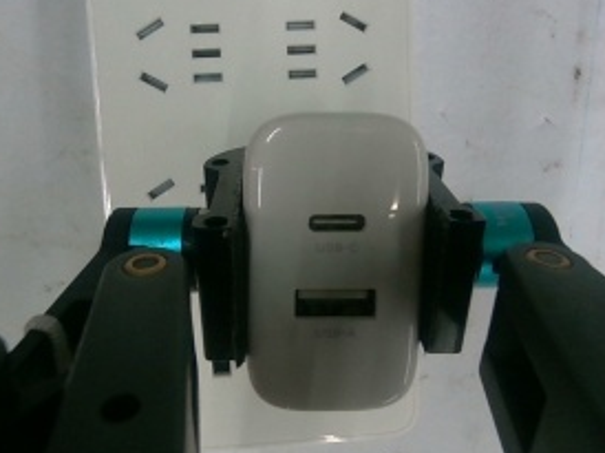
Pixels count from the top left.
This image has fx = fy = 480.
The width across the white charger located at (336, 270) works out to 3.3 centimeters.
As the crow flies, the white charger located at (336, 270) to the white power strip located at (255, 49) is 6.7 centimeters.
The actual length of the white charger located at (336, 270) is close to 6.0 centimeters.
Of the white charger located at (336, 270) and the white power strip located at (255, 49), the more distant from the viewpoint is the white power strip.
